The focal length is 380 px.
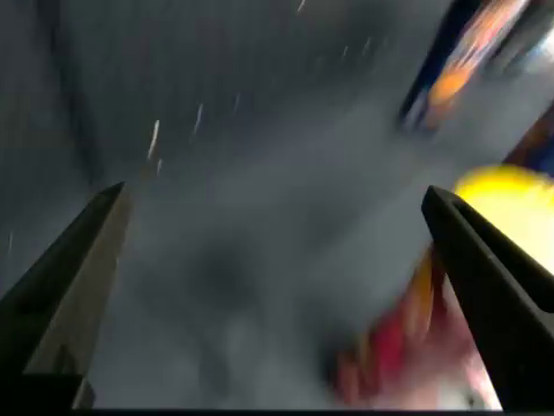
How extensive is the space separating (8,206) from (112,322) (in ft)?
0.42

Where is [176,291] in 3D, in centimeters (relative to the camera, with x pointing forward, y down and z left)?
(34.1, 7.8, 9.4)

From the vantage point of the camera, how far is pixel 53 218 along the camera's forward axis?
12.77 inches

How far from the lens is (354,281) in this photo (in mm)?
381

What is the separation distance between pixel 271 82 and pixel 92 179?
0.720 ft

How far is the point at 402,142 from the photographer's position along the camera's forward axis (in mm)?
548

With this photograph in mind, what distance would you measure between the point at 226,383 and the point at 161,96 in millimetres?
248

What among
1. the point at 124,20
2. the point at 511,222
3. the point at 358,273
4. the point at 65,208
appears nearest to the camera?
the point at 511,222

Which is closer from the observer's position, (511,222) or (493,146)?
(511,222)

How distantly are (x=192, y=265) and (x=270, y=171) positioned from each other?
163mm

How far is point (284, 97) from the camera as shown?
0.46m

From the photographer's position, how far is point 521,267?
9.5 centimetres

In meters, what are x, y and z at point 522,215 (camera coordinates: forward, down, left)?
(0.163, 0.003, -0.101)

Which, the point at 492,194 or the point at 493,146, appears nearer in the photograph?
the point at 492,194

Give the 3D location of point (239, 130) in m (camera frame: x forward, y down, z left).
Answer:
(0.436, -0.089, 0.044)

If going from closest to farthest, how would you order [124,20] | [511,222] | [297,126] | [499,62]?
[511,222] → [124,20] → [297,126] → [499,62]

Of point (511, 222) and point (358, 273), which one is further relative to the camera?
point (358, 273)

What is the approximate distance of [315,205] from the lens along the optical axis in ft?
1.45

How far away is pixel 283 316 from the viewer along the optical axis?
1.125ft

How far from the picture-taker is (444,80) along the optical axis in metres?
0.51

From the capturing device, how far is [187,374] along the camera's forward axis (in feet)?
0.97

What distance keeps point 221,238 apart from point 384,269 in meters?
0.17

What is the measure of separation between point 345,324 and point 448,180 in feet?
0.87
